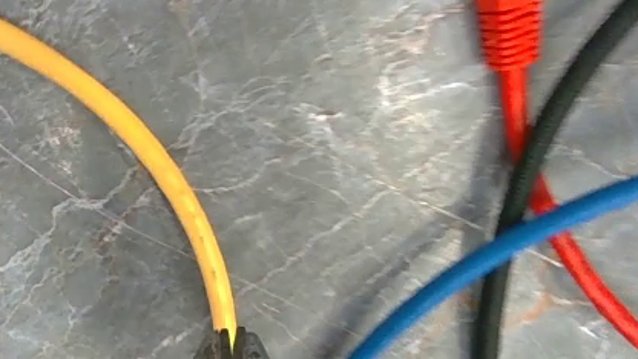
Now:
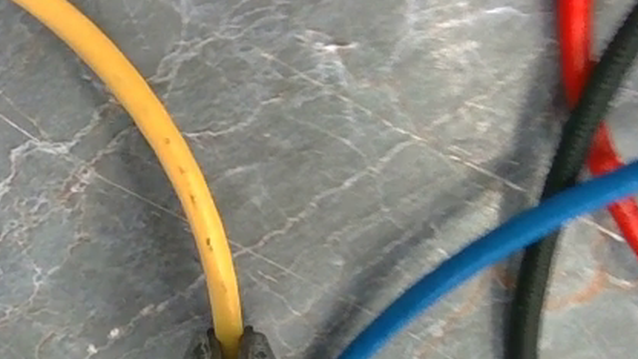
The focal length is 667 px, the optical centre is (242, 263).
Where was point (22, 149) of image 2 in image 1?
[62, 206]
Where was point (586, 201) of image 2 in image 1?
[531, 235]
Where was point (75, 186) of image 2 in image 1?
[108, 236]
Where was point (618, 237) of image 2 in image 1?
[558, 263]
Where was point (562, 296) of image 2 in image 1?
[515, 315]
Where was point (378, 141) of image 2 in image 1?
[361, 192]
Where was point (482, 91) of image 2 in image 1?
[443, 149]
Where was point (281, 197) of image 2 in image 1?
[282, 240]
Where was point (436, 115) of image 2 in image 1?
[407, 169]
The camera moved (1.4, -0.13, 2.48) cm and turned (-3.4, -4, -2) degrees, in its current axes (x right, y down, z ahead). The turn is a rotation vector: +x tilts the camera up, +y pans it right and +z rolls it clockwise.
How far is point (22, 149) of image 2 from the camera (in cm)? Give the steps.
In image 1: (62, 206)
Lens distortion: small
Without the rotation = (62, 206) rotated by (3.4, 4, 2) degrees = (113, 162)
Shift in x = 113 - 22 = 91 px
Pixels from centre = 113 - 242 = -129 px
Depth = (focal length × move right - pixels from centre × move ahead) / shift = (667 × 1.4 - (-129) × 2.48) / 91 = (933.8 - (-319.92)) / 91 = 1253.72 / 91 = 13.8 cm
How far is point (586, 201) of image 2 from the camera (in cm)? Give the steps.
In image 1: (531, 235)
Lens distortion: small
Without the rotation = (531, 235) rotated by (3.4, 4, 2) degrees = (591, 205)
Shift in x = 591 - 586 = 5 px, too small to triangulate
Depth by eye ≈ 12.6 cm
